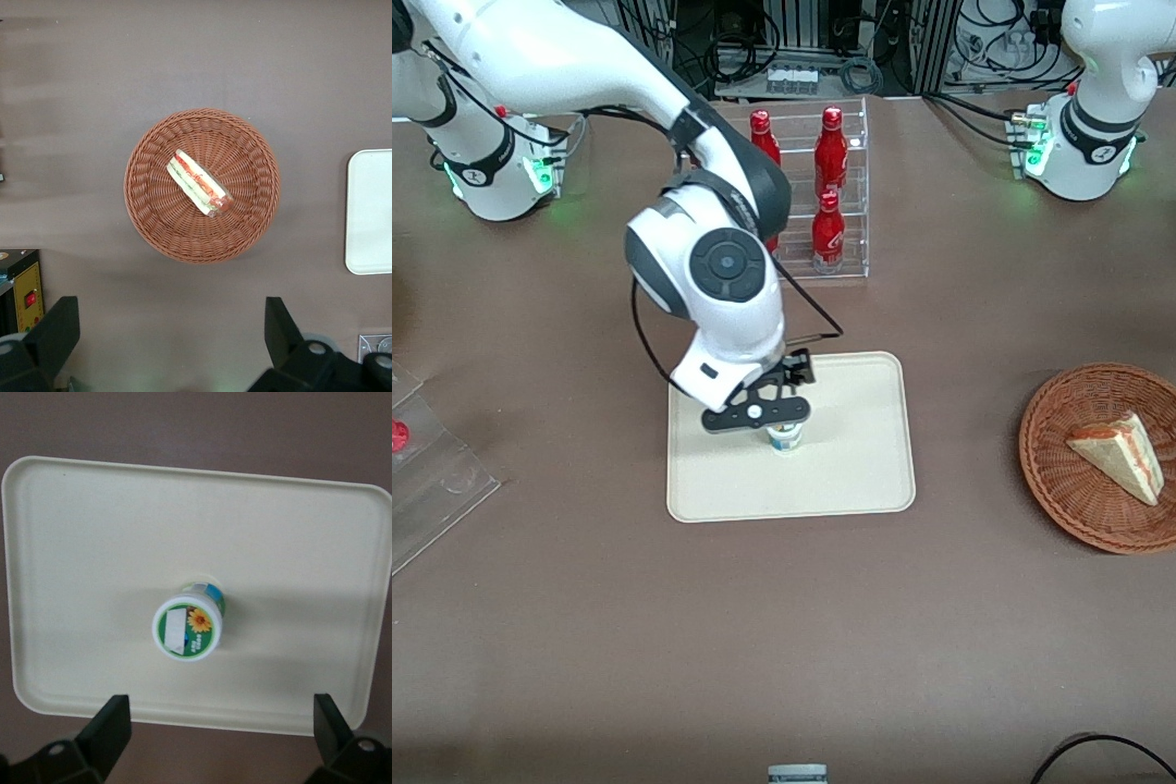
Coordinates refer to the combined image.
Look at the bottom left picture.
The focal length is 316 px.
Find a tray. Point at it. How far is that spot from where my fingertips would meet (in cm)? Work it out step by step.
Where the fingertips would meet: at (223, 696), depth ≈ 15.5 cm
Tray: at (77, 523), depth ≈ 31.4 cm
Forward = object depth − fingertip depth = 31.4 − 15.5 = 15.9 cm
Right of the fingertips ≈ -15.7 cm
Down from the fingertips ≈ -11.8 cm
Distance = √(forward² + right² + down²) = √(15.9² + (-15.7)² + (-11.8)²) = 25.3 cm
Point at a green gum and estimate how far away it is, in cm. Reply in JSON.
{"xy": [187, 629], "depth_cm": 24.7}
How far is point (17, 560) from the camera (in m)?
0.320
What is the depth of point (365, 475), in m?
0.306
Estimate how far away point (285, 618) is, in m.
0.331
